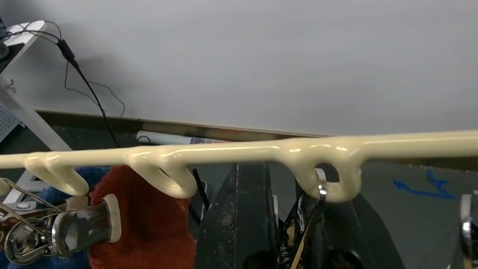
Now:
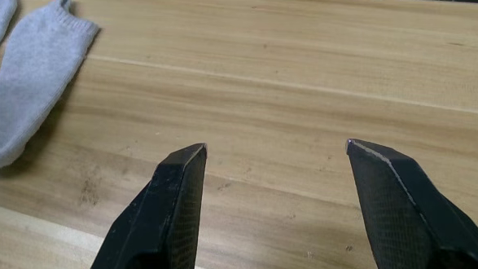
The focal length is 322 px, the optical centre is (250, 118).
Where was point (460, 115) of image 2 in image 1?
out of view
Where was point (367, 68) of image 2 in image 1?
out of view
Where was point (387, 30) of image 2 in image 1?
out of view
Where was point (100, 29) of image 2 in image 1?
out of view
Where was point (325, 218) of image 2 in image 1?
out of view
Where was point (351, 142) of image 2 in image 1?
on the gripper
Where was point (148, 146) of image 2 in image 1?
out of view
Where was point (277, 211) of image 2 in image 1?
out of view
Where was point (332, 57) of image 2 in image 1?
out of view
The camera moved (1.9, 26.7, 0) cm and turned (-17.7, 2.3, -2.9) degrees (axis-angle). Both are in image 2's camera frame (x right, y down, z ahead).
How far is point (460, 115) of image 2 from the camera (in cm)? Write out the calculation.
In image 1: out of view, so can't triangulate
Estimated depth ≈ 20.7 cm
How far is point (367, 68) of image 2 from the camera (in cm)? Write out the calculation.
In image 1: out of view, so can't triangulate
Estimated depth ≈ 23.6 cm
